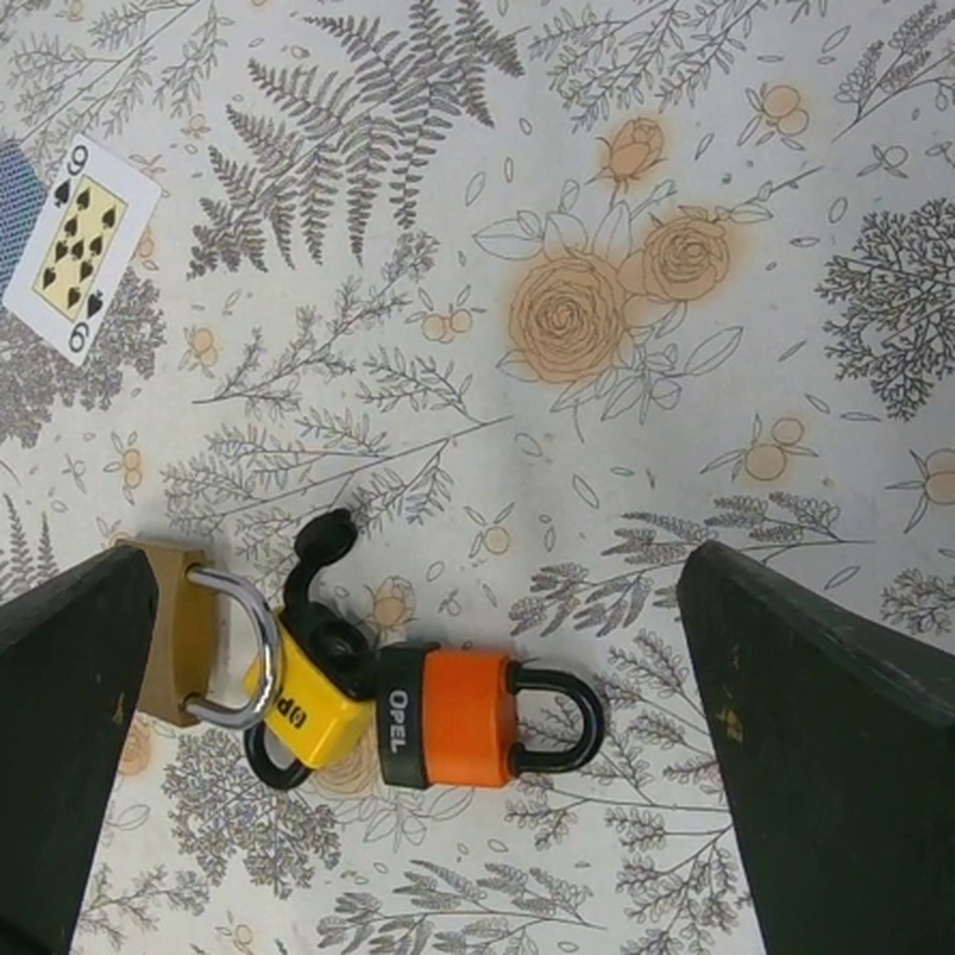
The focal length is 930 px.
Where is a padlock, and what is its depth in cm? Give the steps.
Position in the image: (447, 713)
Endpoints: (376, 716), (606, 716)
Apparent size = 606 - 376 = 230 px
Physical size ≈ 7.3 cm
Depth = focal length × physical size / apparent size = 930 × 7.3 / 230 = 29.5 cm
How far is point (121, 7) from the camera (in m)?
0.405
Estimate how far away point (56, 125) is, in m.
0.421
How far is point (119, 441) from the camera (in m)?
0.396
